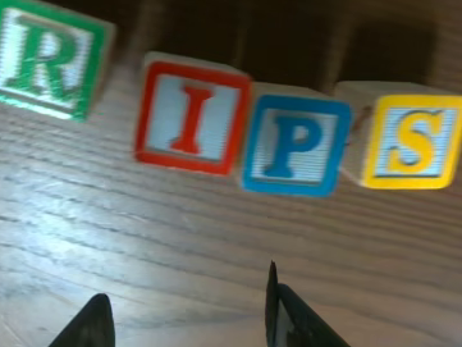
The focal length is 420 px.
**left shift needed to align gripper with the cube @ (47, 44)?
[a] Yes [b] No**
[a] Yes

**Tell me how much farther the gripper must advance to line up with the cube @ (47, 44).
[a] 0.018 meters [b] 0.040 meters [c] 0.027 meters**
[b] 0.040 meters

